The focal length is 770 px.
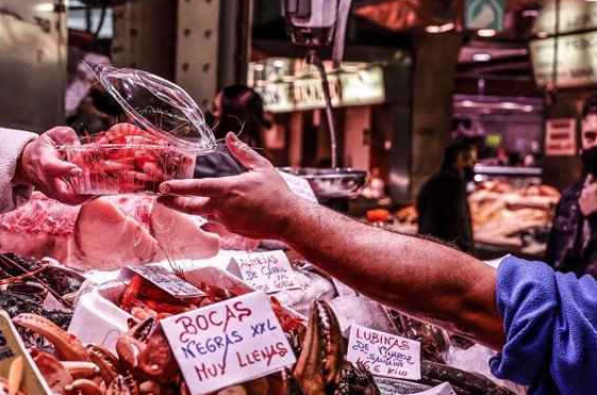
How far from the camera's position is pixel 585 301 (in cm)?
142

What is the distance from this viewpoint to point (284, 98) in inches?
574

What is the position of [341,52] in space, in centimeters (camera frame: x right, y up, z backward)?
(18, 60, -324)

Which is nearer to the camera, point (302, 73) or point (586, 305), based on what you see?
point (586, 305)

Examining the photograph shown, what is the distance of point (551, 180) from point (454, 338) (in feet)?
24.6

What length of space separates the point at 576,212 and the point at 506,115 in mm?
20292

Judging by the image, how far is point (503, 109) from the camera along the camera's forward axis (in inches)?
885

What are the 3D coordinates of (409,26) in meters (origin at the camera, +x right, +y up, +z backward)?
(1.30, 2.02, -9.17)

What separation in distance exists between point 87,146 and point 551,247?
152 inches

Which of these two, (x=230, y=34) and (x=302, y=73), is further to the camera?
(x=302, y=73)

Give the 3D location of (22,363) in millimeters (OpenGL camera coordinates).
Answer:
(-361, -217, -1004)

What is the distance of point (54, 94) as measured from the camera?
4.15 m

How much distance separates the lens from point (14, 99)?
3977 millimetres

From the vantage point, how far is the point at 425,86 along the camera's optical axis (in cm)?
1199

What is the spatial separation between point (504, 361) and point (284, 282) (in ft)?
2.35

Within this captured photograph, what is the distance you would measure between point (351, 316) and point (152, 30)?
3769 millimetres

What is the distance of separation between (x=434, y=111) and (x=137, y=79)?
10.7 metres

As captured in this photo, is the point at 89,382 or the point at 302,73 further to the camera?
the point at 302,73

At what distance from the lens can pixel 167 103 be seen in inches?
65.7

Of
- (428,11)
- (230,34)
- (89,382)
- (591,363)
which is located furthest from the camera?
(428,11)

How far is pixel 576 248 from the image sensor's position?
459 centimetres

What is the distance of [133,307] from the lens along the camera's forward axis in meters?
1.55

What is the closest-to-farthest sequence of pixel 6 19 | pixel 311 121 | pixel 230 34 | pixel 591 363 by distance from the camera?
pixel 591 363
pixel 6 19
pixel 230 34
pixel 311 121
